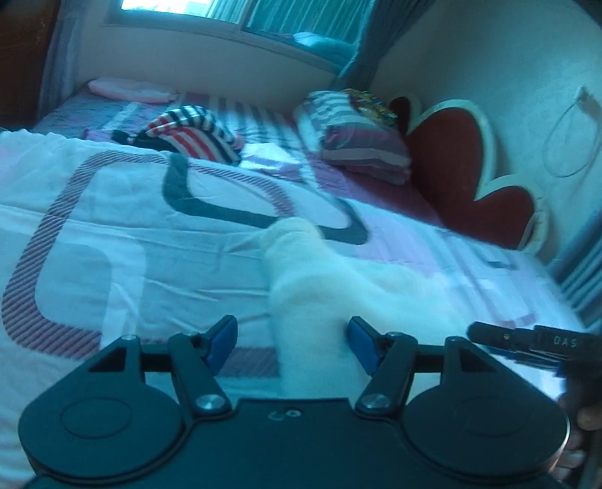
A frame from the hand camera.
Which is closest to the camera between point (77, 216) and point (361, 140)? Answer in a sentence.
Point (77, 216) is closer to the camera.
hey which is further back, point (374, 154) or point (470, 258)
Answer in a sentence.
Point (374, 154) lies farther out.
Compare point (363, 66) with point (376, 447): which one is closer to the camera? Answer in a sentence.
That's point (376, 447).
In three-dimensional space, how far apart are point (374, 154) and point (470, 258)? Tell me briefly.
Approximately 893 millimetres.
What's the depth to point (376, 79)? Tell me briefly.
Roughly 1547 millimetres.
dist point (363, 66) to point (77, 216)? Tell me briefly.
~1843 millimetres
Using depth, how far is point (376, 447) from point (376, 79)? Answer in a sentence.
That's roughly 2007 millimetres.
